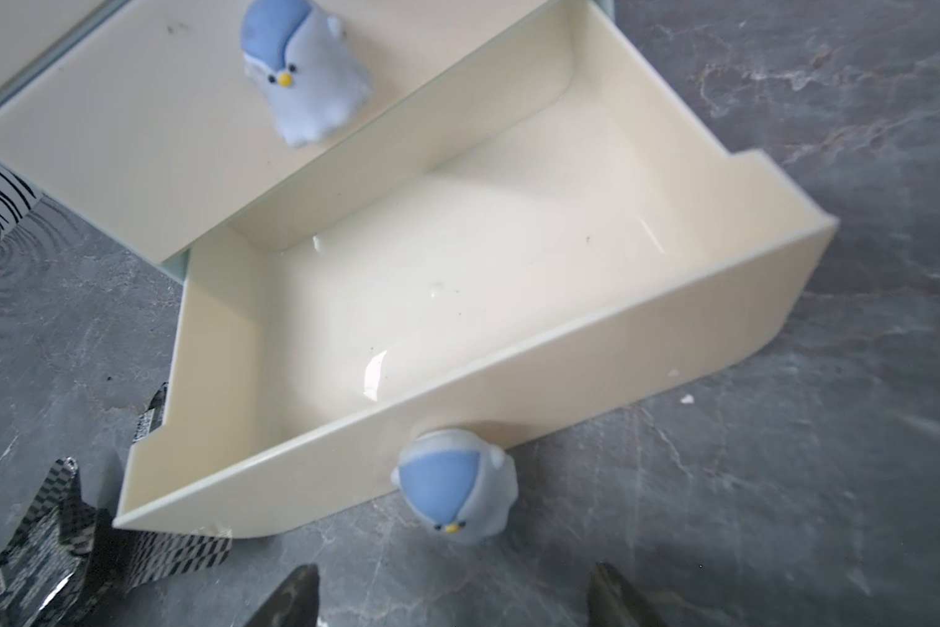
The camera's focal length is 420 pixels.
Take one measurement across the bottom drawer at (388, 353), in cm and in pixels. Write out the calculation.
Physical span ≈ 17.0 cm
Opposite edges: (130, 528), (712, 136)
Apparent span = √((712 - 130)² + (528 - 136)²) = 702 px
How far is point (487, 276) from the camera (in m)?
0.16
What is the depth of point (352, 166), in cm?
18.1
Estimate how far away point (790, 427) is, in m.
0.10
